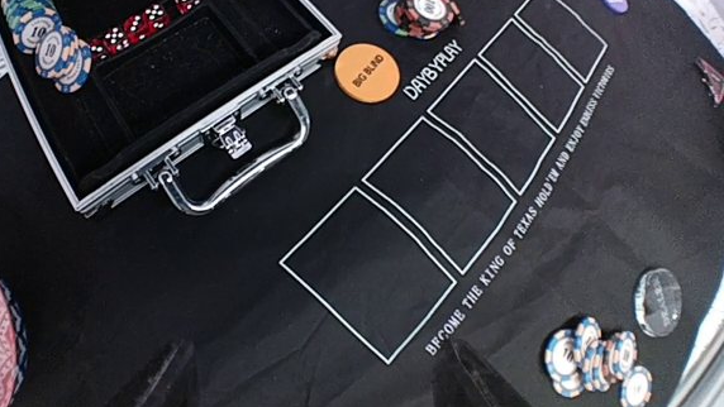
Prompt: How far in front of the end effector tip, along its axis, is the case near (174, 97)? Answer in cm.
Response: ~20.4 cm

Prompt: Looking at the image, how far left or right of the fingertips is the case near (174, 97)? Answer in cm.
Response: left by 9.7 cm

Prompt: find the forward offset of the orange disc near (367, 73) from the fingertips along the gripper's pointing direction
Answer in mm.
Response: ~242 mm

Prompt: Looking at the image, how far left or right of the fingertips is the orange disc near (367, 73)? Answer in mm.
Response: right by 37 mm

